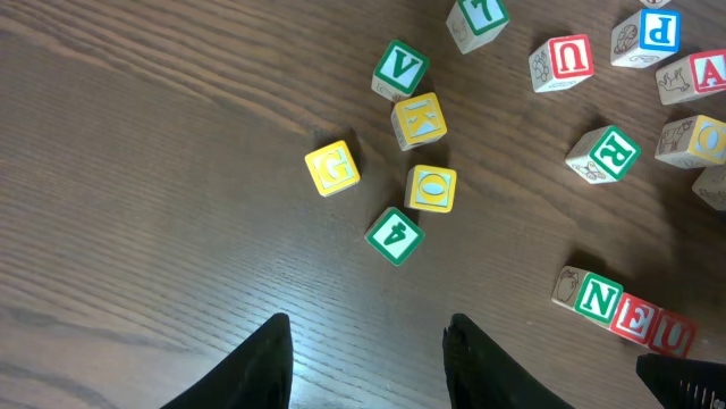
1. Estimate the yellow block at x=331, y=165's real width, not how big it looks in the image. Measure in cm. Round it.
Roughly 3 cm
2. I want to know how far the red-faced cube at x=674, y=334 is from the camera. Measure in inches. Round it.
Roughly 10 in
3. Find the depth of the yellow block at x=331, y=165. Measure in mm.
Roughly 252 mm
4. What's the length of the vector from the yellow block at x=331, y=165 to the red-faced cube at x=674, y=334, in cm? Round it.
Roughly 27 cm
